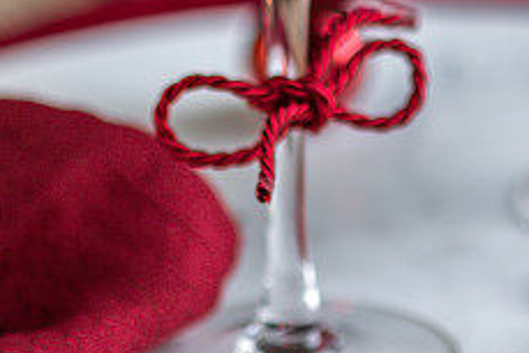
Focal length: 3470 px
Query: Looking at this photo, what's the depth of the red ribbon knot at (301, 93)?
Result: 67.4 centimeters
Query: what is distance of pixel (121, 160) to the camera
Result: 70.2 centimeters
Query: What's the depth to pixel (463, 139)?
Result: 80.7 centimeters
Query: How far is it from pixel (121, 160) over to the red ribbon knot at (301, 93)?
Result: 4.9 centimeters
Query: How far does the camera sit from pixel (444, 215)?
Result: 76.6 centimeters
